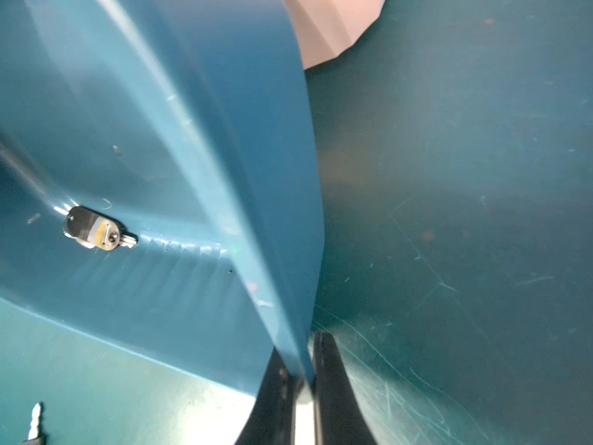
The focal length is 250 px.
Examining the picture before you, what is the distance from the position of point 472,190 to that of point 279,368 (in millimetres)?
124

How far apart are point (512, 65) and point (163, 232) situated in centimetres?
23.1

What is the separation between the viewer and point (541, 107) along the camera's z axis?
13.0 cm

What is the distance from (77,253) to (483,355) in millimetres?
257

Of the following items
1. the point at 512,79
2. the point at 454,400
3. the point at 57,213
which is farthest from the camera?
the point at 57,213

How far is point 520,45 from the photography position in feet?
0.46

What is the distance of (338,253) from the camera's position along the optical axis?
142 millimetres

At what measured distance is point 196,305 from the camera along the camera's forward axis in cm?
15.5

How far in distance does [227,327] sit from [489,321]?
5.24 inches

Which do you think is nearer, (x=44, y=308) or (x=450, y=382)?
(x=450, y=382)

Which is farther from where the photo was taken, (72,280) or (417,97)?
(72,280)

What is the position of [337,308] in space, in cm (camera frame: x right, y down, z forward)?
(2.2, 4.3, 13.7)

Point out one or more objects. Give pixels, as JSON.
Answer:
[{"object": "storage box", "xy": [175, 160]}]

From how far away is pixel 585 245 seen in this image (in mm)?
115

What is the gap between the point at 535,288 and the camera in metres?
0.12

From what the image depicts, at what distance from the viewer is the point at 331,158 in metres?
0.15

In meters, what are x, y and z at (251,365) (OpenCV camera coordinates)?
(-0.025, 0.073, 0.139)

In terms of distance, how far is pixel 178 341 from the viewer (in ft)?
0.49
